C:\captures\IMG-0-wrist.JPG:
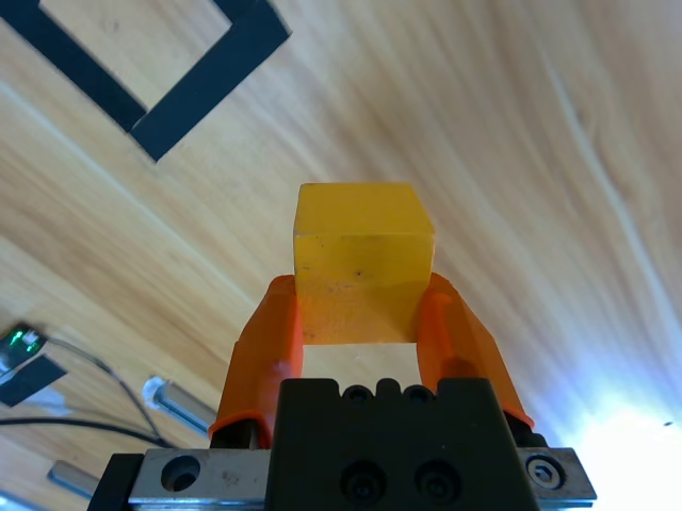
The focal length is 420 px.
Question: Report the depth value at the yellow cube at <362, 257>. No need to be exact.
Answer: Roughly 5 inches.

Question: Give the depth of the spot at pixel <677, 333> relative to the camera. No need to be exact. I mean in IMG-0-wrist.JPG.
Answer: Approximately 11 inches.

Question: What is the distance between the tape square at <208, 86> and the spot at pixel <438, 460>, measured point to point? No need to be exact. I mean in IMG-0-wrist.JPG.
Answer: approx 8 inches

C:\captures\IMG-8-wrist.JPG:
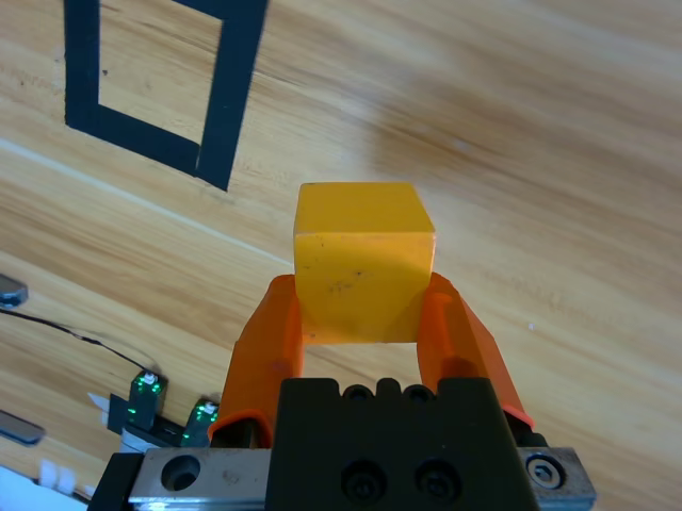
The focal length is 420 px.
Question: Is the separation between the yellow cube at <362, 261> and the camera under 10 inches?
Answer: yes

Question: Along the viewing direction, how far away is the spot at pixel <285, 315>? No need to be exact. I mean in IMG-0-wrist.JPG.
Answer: 5 inches, roughly.

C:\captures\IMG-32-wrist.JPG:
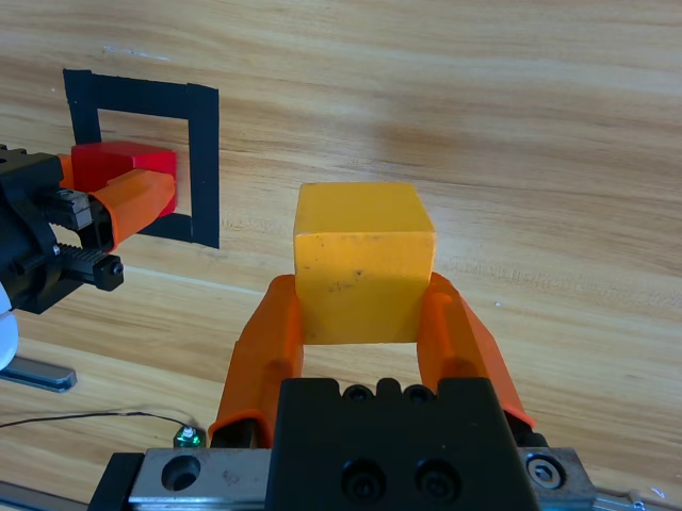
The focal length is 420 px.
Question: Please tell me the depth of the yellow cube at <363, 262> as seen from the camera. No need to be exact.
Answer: Roughly 5 inches.

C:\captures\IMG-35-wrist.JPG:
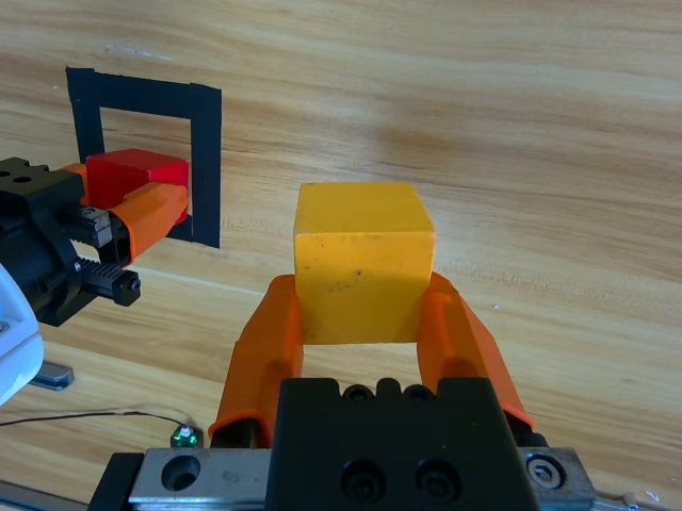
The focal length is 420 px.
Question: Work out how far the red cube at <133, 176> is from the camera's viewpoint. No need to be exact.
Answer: It's 9 inches away.

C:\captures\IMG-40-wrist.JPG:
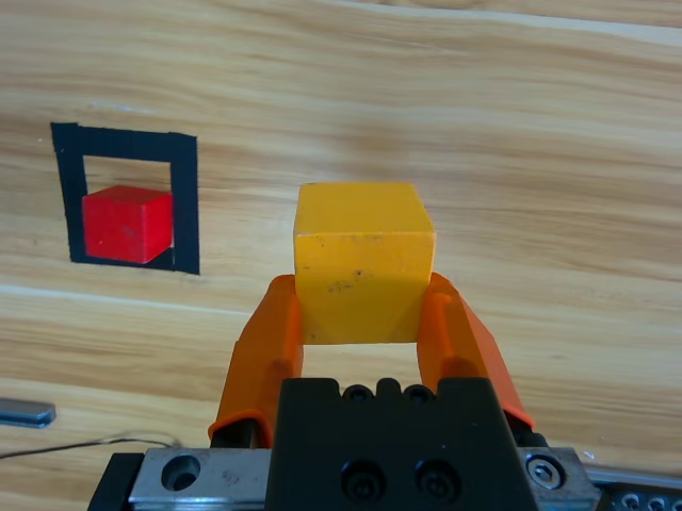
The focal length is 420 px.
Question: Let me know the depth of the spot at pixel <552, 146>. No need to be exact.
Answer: Roughly 11 inches from the viewpoint.

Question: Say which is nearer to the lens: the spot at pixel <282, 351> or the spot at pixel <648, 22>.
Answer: The nearer one is the spot at pixel <282, 351>.

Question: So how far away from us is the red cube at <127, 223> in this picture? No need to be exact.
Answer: Looks like 10 inches.

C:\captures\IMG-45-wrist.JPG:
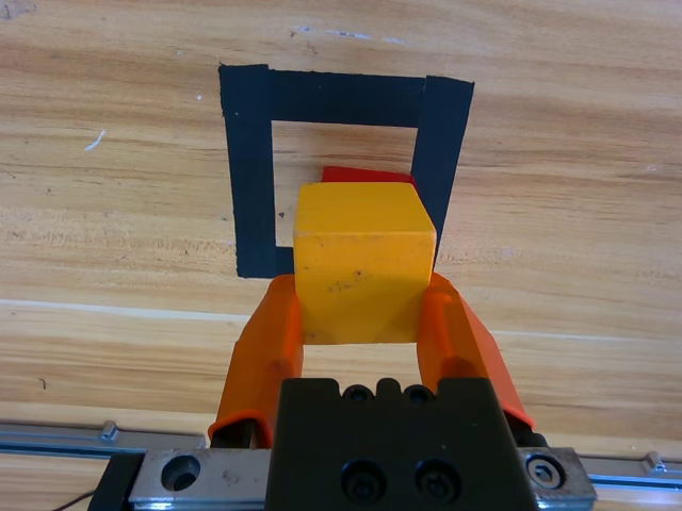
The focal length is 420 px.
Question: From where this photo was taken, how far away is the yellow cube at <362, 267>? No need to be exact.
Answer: Its depth is about 5 inches.

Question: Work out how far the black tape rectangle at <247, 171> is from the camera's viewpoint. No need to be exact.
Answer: I'd say 7 inches.

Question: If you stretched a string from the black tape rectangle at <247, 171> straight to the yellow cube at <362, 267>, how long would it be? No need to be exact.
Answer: approx 4 inches

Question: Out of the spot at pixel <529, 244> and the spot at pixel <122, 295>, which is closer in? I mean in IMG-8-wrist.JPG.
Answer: The spot at pixel <529, 244> is nearer.

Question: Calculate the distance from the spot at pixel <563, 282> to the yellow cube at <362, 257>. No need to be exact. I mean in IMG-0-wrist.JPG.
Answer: 8 inches or so.

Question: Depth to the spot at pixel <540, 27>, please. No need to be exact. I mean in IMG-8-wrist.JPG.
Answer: It's roughly 7 inches from the lens.

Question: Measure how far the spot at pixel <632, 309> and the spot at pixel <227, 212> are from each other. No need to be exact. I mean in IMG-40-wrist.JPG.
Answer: About 12 inches.

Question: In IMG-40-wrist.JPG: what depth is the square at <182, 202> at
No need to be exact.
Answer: The camera is 12 inches from the square at <182, 202>.

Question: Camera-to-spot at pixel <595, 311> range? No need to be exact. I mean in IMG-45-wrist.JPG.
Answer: It's 9 inches away.

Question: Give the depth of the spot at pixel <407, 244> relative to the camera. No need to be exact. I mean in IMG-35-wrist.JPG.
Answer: About 5 inches from the camera.

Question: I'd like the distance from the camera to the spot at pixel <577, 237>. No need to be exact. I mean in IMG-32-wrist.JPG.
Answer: About 9 inches from the camera.

